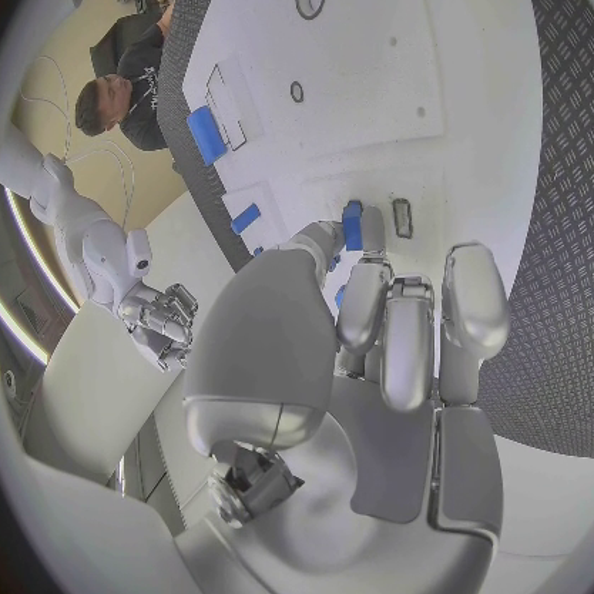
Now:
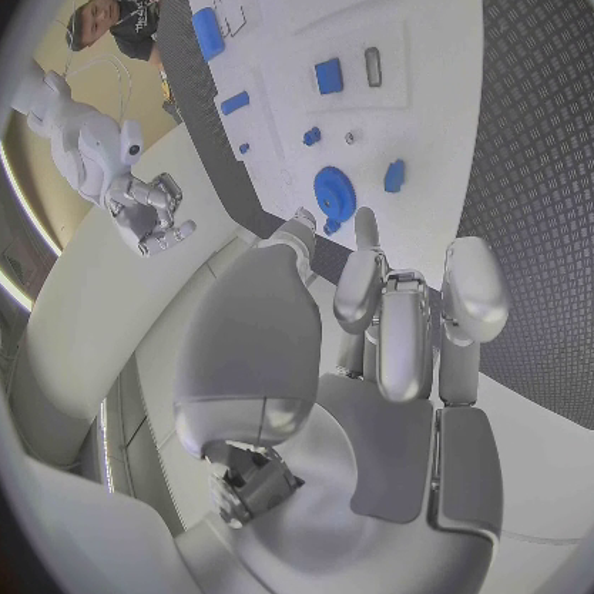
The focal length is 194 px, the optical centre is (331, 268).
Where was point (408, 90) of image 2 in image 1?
[442, 244]
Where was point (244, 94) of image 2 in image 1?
[254, 207]
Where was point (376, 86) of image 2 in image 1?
[406, 237]
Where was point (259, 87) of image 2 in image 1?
[271, 206]
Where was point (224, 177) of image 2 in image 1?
[240, 262]
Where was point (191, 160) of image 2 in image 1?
[204, 226]
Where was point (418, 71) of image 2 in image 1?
[454, 226]
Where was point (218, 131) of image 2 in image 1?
[230, 224]
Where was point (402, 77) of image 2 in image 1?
[436, 233]
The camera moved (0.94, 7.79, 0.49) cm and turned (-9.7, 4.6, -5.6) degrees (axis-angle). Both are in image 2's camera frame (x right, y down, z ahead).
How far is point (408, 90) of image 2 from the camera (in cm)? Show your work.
Match in image 1: (442, 244)
Lens distortion: too large to triangulate
Depth: about 11.1 cm
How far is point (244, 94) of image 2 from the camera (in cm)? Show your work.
Match in image 1: (254, 207)
Lens distortion: too large to triangulate
Depth: about 19.8 cm
